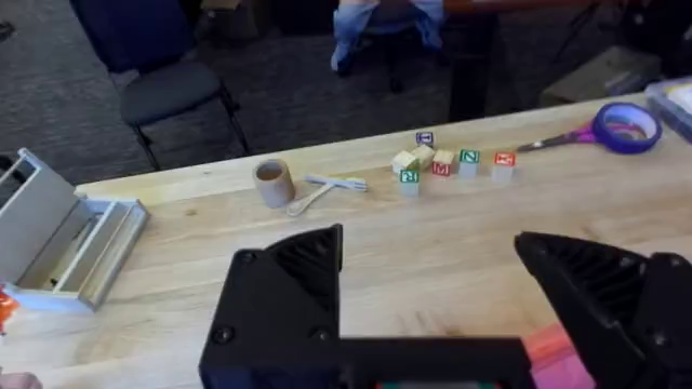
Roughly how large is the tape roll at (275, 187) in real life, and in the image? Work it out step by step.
Real size ≈ 7.7 cm
Edges: (267, 161), (280, 206)
Size in the image = √((280 - 267)² + (206 - 161)²) = 47 px
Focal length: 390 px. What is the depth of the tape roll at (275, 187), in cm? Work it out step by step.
Depth = focal length · real size / size in the image = 390 · 7.7 / 47 = 63.9 cm
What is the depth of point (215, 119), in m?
2.437
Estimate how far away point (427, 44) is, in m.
2.539
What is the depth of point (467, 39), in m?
1.532
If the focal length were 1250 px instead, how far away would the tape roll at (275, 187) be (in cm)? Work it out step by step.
Depth = focal length · real size / size in the image = 1250 · 7.7 / 47 = 204.8 cm
